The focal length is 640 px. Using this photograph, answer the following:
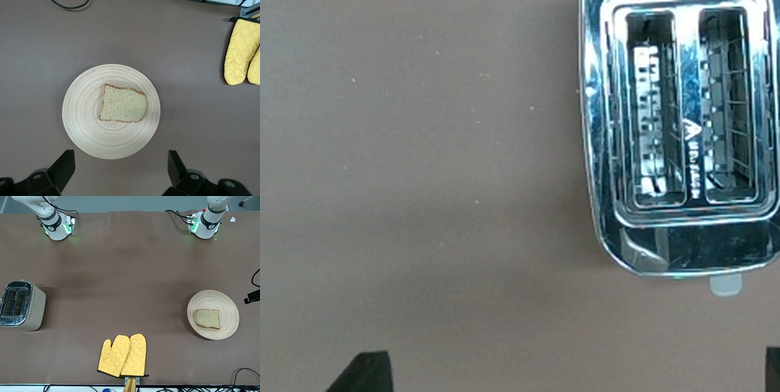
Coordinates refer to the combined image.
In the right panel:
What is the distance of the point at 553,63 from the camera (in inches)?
24.57

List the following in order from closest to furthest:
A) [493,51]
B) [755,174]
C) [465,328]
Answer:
[755,174] < [493,51] < [465,328]

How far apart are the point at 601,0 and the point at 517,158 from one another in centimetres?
24.1

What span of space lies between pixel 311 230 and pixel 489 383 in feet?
0.790

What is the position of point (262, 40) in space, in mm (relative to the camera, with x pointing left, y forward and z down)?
(256, 668, -158)

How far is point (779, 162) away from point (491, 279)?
1.105ft

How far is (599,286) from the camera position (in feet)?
2.147

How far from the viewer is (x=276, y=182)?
2.266ft

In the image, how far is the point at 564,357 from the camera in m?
0.673

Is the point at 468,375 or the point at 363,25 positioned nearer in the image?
the point at 363,25

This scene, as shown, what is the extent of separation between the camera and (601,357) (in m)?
0.667

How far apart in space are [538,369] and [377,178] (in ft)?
0.843

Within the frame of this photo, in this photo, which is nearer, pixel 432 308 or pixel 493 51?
pixel 493 51

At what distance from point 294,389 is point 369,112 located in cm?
30.1

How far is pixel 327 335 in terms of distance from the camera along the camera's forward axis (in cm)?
71.0

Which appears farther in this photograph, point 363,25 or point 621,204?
point 363,25

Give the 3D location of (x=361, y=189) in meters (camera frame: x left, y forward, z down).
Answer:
(0.159, 0.678, -0.009)

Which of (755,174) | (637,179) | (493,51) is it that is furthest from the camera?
(493,51)

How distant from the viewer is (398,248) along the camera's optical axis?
68.2cm

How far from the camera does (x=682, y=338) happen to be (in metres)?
0.649

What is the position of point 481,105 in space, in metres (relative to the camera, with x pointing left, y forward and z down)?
(0.037, 0.643, -0.091)

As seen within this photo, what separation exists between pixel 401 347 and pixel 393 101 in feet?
0.832

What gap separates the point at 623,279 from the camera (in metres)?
0.649
